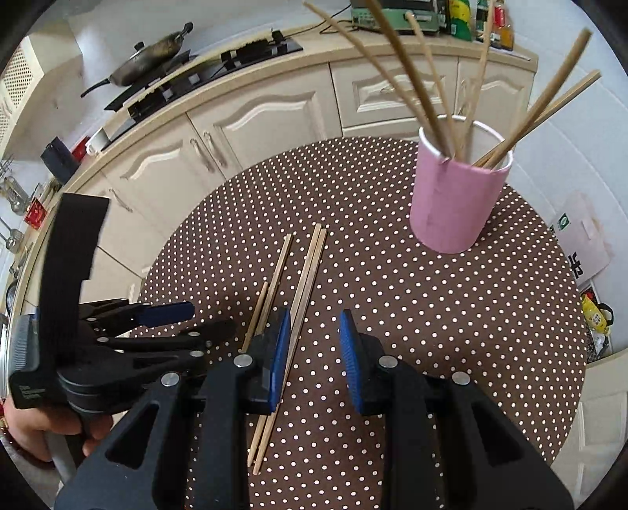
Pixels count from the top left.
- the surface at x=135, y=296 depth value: 1051 mm
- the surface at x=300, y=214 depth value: 273 mm
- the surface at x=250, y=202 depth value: 303 mm
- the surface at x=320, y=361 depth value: 187 mm
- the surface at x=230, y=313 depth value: 228 mm
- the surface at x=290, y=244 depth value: 254 mm
